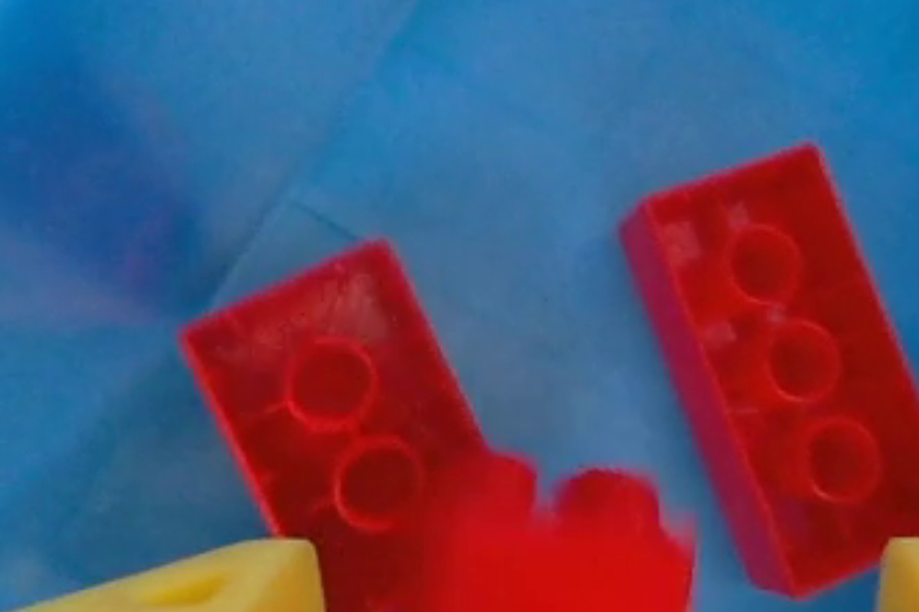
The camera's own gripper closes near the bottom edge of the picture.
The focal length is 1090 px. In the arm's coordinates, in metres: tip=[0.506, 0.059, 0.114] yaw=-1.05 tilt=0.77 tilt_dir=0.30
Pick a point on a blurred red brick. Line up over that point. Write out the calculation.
Blurred red brick: pixel (538, 580)
Where the gripper would land: (522, 577)
Offset right in the picture ~ 0.002 m
Offset up in the picture ~ 0.000 m
Picture right, in the arm's axes = (cos(yaw), sin(yaw)) = (cos(-1.05), sin(-1.05)) = (0.498, -0.867)
Picture up, in the arm's axes = (-sin(yaw), cos(yaw)) = (0.867, 0.498)
Move = offset right * picture right + offset up * picture up = 0.002 * (0.498, -0.867) + 0.000 * (0.867, 0.498) = (0.001, -0.002) m
New position = tip + move = (0.506, 0.059) + (0.001, -0.002) = (0.507, 0.057) m
Distance to move = sqrt(0.001**2 + (-0.002)**2) = 0.002 m
Lined up before moving (within 0.02 m)? 0.002 < 0.02, so yes
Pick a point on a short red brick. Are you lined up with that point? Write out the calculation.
Short red brick: pixel (336, 419)
Where the gripper would land: (522, 577)
Offset right in the picture ~ -0.024 m
Offset up in the picture ~ 0.021 m
Picture right, in the arm's axes = (cos(yaw), sin(yaw)) = (cos(-1.05), sin(-1.05)) = (0.498, -0.867)
Picture up, in the arm's axes = (-sin(yaw), cos(yaw)) = (0.867, 0.498)
Move = offset right * picture right + offset up * picture up = -0.024 * (0.498, -0.867) + 0.021 * (0.867, 0.498) = (0.006, 0.031) m
New position = tip + move = (0.506, 0.059) + (0.006, 0.031) = (0.512, 0.090) m
Distance to move = sqrt(0.006**2 + 0.031**2) = 0.032 m
Lined up (within 0.02 m)? 0.032 >= 0.02, so no
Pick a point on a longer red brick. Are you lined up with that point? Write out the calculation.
Longer red brick: pixel (793, 366)
Where the gripper would land: (522, 577)
Offset right in the picture ~ 0.045 m
Offset up in the picture ~ 0.031 m
Picture right, in the arm's axes = (cos(yaw), sin(yaw)) = (cos(-1.05), sin(-1.05)) = (0.498, -0.867)
Picture up, in the arm's axes = (-sin(yaw), cos(yaw)) = (0.867, 0.498)
Move = offset right * picture right + offset up * picture up = 0.045 * (0.498, -0.867) + 0.031 * (0.867, 0.498) = (0.049, -0.024) m
New position = tip + move = (0.506, 0.059) + (0.049, -0.024) = (0.555, 0.035) m
Distance to move = sqrt(0.049**2 + (-0.024)**2) = 0.055 m
Lined up (within 0.02 m)? 0.055 >= 0.02, so no
